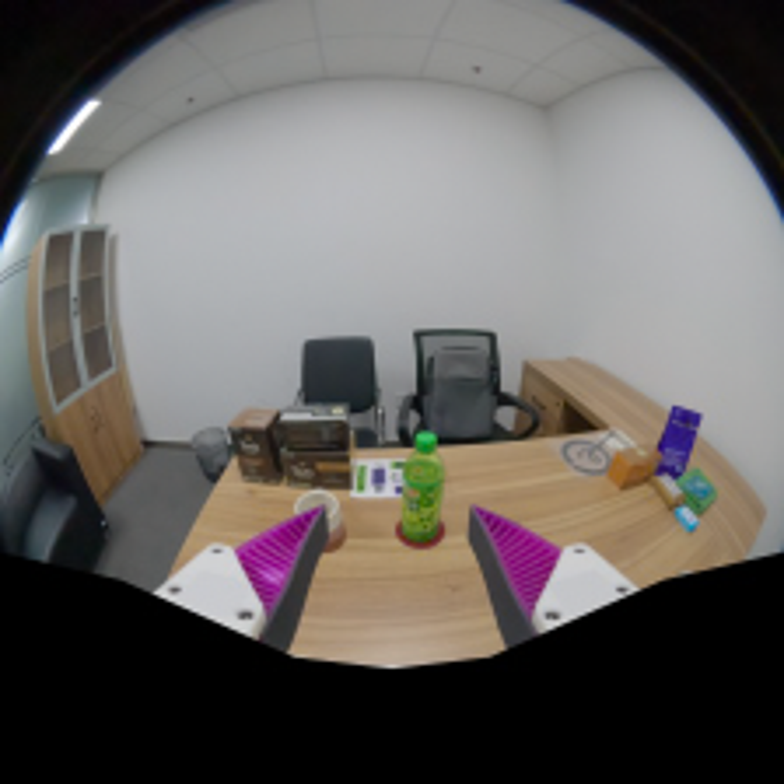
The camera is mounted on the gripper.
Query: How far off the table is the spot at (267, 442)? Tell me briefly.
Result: Measured up from the table, the spot at (267, 442) is at 11.3 centimeters.
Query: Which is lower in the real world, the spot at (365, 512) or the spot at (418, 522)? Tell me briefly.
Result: The one that's lower is the spot at (365, 512).
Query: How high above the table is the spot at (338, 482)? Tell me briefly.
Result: Measured up from the table, the spot at (338, 482) is at 2.2 centimeters.
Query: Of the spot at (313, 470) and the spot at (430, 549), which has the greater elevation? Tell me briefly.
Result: Of the spot at (313, 470) and the spot at (430, 549), the spot at (313, 470) is higher.
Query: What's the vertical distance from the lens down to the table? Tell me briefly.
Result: The lens's height over the table is 43.2 centimeters.
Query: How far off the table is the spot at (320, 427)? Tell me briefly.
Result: The spot at (320, 427) is 15.0 centimeters above the table.
